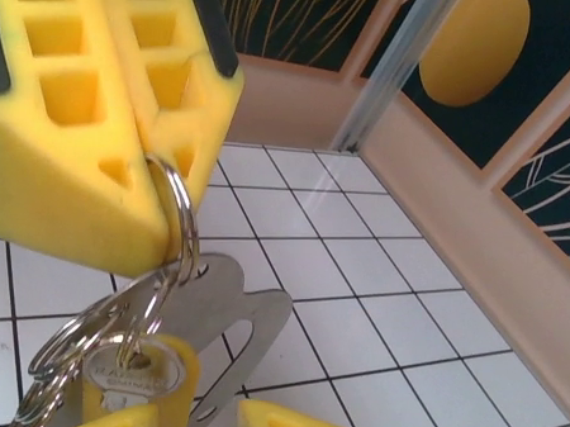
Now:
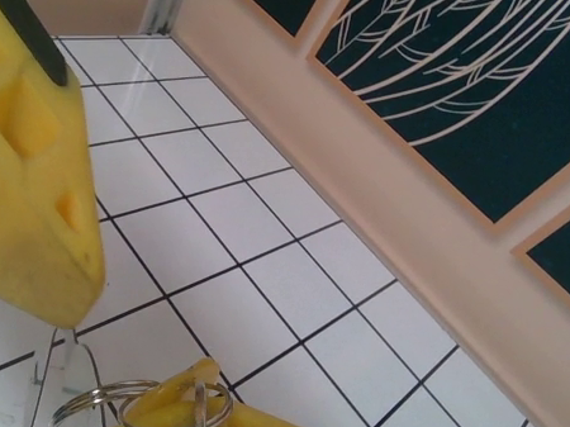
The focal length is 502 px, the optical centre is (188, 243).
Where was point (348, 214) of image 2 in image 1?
[519, 344]
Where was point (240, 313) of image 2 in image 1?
[395, 412]
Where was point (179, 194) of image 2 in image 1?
[351, 293]
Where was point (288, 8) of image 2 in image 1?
[478, 143]
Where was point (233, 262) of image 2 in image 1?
[393, 363]
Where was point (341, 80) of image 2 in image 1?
[527, 214]
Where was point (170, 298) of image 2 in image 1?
[333, 381]
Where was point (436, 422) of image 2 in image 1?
out of view
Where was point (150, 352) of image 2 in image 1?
hidden
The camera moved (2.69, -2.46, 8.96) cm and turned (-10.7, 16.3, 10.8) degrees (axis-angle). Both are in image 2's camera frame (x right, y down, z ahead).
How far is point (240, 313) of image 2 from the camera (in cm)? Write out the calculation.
In image 1: (395, 412)
Lens distortion: small
Without the rotation = (395, 412) rotated by (10.7, -16.3, -10.8) degrees = (254, 280)
Shift in y = 280 − 313 = -33 px
Pixels from centre = 280 − 243 = 37 px
Depth = (focal length × move down − pixels from centre × move ahead) / shift = (502 × (-2.46) − 37 × 8.96) / (-33) = (-1234.92 − 331.52) / (-33) = -1566.44 / (-33) = 47.5 cm
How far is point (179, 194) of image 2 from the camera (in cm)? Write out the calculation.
In image 1: (351, 293)
Lens distortion: small
Without the rotation = (351, 293) rotated by (10.7, -16.3, -10.8) degrees = (201, 182)
Shift in x = 201 − 179 = 22 px
Pixels from centre = 201 − 188 = 13 px
Depth = (focal length × move right − pixels from centre × move ahead) / shift = (502 × 2.69 − 13 × 8.96) / 22 = (1350.38 − 116.48) / 22 = 1233.9 / 22 = 56.1 cm
